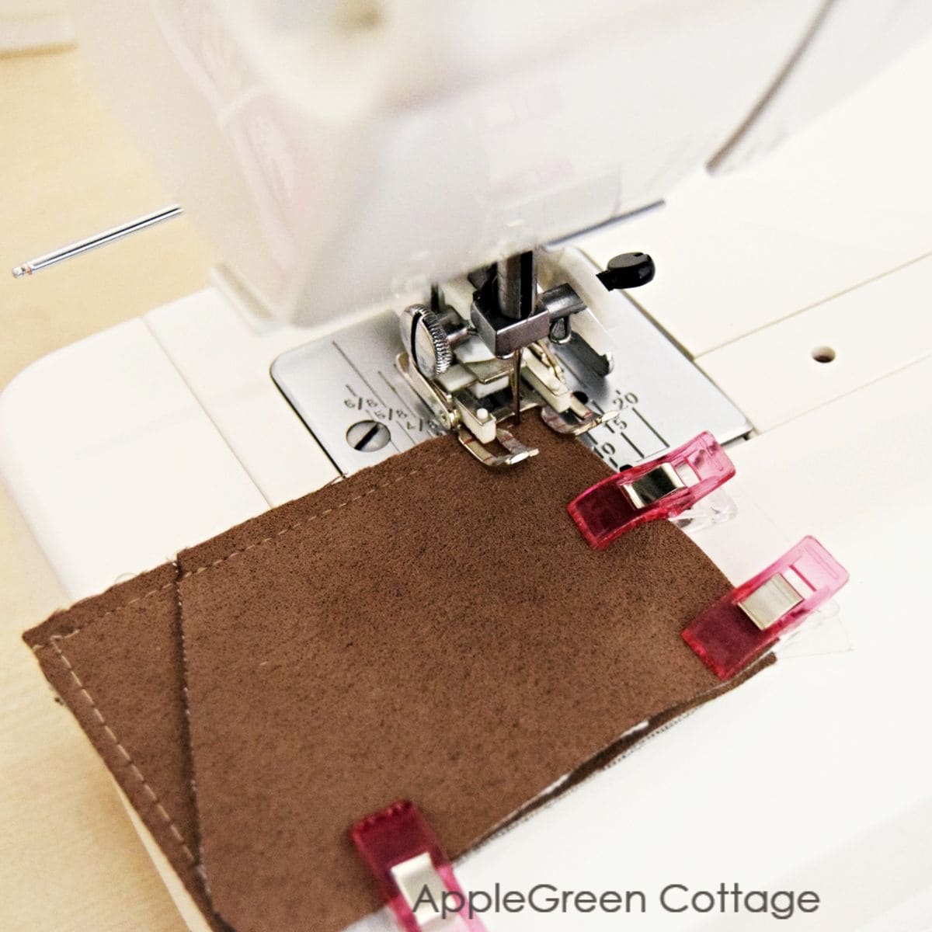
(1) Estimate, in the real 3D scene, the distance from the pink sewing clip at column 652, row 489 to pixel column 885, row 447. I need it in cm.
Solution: 4.7
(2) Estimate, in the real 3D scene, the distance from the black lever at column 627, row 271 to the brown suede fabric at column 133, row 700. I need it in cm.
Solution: 10.6
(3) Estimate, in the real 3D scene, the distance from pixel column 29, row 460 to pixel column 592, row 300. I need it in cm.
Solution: 10.0
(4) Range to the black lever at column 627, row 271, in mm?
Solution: 275
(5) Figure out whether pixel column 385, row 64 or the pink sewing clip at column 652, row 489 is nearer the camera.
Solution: pixel column 385, row 64
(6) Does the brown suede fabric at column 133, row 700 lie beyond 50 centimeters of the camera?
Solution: no
